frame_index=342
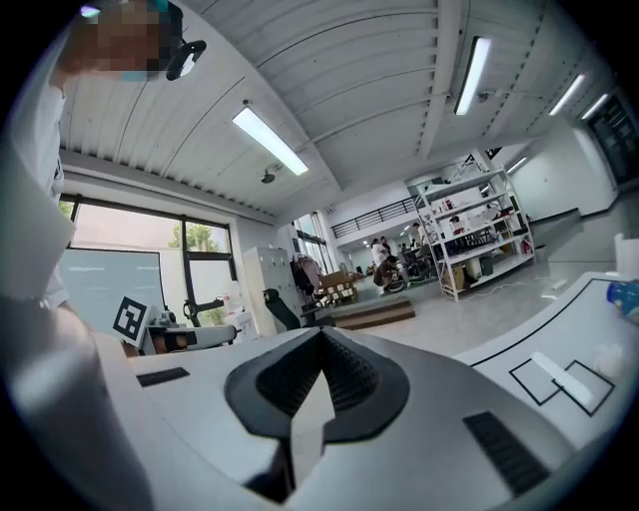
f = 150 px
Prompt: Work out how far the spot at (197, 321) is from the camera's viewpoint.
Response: 1.09 m

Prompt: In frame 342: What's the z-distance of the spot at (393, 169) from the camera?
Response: 2.85 m

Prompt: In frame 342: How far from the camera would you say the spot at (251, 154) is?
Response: 1.78 m

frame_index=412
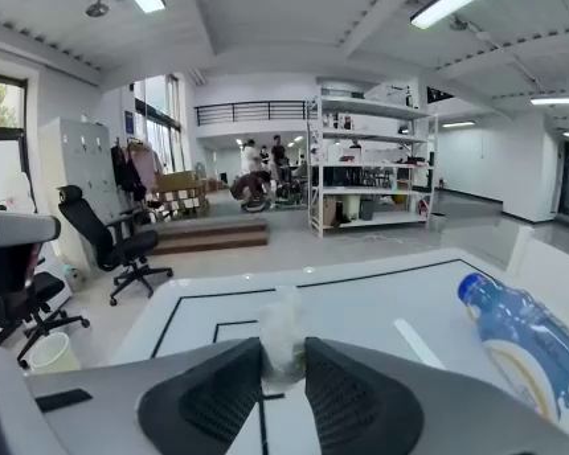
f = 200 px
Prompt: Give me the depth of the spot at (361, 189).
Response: 2.82 m

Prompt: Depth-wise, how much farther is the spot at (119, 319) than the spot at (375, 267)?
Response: 0.92 m

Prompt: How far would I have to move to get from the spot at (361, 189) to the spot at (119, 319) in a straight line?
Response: 3.19 m

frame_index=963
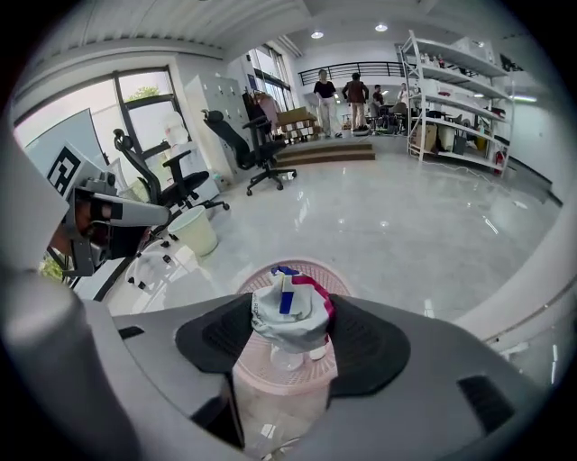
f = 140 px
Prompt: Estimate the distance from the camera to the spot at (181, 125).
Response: 1.20 m

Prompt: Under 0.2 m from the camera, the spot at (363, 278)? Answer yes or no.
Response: no

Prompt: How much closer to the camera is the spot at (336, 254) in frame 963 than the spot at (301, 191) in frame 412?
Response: 3.41 m

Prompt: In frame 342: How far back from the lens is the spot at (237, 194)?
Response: 2.50 m

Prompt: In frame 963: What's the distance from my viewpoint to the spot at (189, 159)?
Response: 1.40 m

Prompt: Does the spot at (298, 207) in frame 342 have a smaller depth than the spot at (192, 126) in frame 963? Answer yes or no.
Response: no

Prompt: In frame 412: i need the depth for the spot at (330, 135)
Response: 2.68 m

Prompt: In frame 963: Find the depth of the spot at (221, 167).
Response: 2.03 m

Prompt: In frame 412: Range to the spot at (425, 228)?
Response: 3.04 m

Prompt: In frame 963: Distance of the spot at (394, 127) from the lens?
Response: 2.12 m

